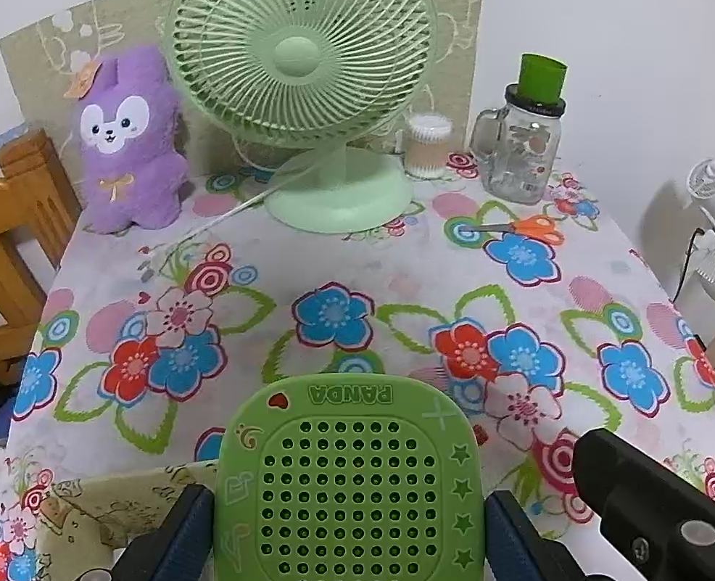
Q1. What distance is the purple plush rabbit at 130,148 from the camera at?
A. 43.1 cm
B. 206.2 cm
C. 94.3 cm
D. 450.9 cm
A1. A

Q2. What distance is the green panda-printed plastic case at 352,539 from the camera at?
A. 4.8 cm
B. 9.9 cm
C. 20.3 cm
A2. B

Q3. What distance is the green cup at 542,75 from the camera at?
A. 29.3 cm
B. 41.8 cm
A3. B

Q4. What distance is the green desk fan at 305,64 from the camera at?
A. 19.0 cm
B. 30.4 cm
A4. B

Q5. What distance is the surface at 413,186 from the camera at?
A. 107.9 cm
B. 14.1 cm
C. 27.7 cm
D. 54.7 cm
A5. D

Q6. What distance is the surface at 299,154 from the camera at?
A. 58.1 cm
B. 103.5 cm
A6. A

